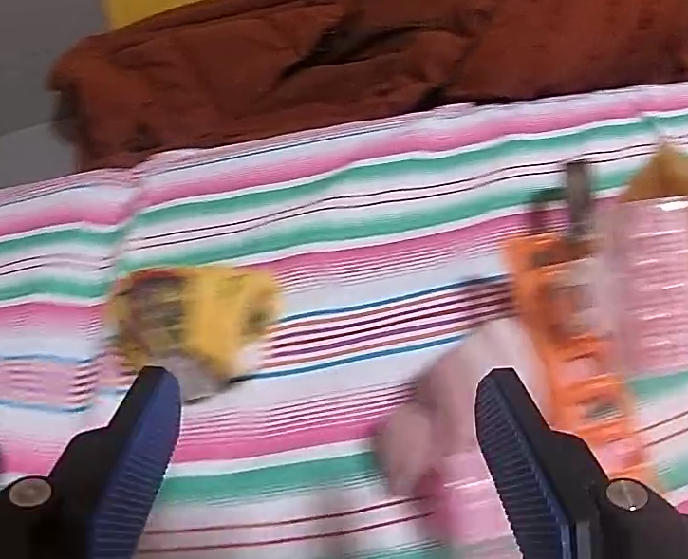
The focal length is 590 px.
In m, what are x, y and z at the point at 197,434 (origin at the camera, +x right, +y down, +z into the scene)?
(-0.062, 0.068, 0.241)

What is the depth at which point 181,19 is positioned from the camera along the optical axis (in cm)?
74.9

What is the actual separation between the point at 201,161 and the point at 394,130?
0.13 metres

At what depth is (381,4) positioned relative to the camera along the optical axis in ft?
2.32

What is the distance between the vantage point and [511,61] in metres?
0.39

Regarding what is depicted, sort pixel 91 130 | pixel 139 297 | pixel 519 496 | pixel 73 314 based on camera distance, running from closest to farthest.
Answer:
pixel 519 496, pixel 139 297, pixel 73 314, pixel 91 130

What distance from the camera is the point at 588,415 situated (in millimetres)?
186

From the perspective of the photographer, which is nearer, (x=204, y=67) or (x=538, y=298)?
(x=538, y=298)

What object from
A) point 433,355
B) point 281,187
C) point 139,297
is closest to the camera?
point 139,297

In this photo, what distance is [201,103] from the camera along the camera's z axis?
2.367ft

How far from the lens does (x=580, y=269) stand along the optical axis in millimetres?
205

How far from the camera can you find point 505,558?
18.6cm

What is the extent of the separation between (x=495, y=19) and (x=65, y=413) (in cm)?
39.3

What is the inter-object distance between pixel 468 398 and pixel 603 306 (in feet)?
0.19

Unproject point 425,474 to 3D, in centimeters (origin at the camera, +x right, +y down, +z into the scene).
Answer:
(3.0, 7.2, 20.5)

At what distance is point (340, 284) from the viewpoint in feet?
0.96

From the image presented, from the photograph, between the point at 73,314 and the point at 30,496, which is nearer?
the point at 30,496

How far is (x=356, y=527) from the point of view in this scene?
0.684 ft

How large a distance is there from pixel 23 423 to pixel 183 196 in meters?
0.17

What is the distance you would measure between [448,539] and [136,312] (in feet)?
0.49

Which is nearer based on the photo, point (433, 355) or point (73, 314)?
point (433, 355)

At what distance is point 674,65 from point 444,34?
0.852ft

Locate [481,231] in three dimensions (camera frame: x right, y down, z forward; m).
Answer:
(0.074, -0.025, 0.309)
